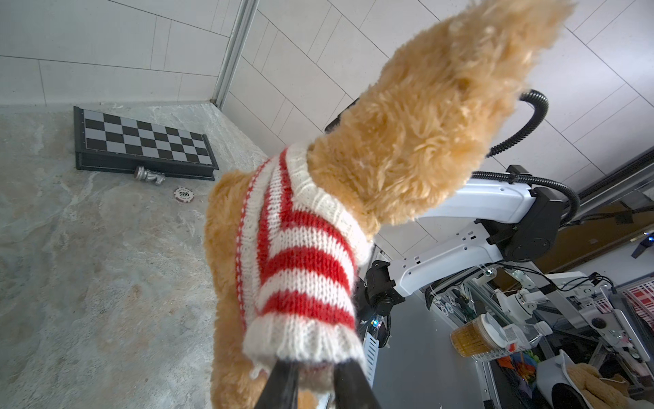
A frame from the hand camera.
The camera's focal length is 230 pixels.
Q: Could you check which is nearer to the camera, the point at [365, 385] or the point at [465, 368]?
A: The nearer one is the point at [365, 385].
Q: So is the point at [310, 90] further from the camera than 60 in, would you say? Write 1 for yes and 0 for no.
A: 0
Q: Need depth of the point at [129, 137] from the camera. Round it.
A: Roughly 19 in.
